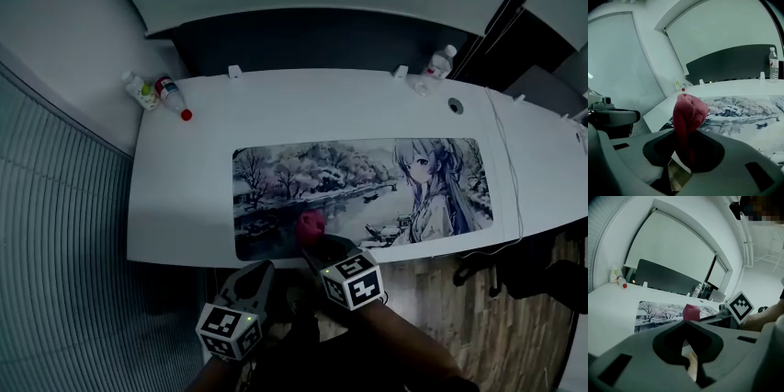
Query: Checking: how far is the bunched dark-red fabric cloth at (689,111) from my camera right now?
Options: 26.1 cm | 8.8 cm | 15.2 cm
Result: 8.8 cm
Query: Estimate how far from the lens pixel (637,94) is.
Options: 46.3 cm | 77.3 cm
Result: 46.3 cm
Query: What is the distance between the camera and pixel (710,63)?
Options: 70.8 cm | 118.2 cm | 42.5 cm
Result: 42.5 cm
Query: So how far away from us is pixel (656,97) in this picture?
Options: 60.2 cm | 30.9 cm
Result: 60.2 cm
